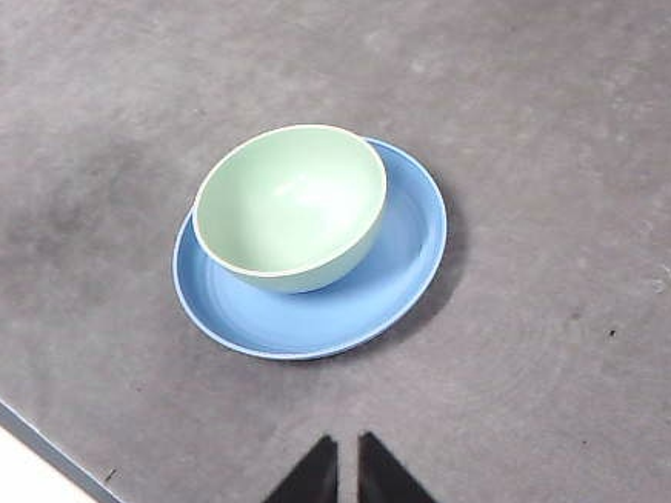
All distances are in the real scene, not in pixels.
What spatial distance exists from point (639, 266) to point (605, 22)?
252 mm

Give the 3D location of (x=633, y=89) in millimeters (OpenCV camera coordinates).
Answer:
(231, -125, 547)

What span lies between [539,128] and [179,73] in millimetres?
343

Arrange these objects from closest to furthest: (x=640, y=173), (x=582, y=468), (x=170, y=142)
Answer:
(x=582, y=468) < (x=640, y=173) < (x=170, y=142)

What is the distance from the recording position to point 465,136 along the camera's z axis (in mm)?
553

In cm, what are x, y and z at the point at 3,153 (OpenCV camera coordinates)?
(-30.7, -9.1, 65.7)

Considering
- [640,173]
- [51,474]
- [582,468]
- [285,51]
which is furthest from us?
[285,51]

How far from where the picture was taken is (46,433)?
46.9 centimetres

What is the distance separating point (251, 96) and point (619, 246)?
345 mm

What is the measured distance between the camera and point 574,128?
21.05 inches

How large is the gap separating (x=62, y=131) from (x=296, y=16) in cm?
24.9

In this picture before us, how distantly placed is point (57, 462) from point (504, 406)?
0.294m

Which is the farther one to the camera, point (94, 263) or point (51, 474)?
point (94, 263)

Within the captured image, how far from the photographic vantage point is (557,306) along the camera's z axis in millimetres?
446

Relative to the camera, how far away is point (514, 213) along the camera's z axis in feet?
1.634

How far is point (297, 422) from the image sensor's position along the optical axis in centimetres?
43.6

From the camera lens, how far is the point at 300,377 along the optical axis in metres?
0.455

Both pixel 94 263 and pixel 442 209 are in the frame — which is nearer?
pixel 442 209

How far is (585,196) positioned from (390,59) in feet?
0.744

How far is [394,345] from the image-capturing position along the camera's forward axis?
0.454 m

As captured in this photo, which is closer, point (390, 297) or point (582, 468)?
point (582, 468)

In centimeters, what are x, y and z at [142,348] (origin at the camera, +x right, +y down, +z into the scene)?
(-13.8, 7.0, 49.6)

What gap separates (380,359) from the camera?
1.476 ft
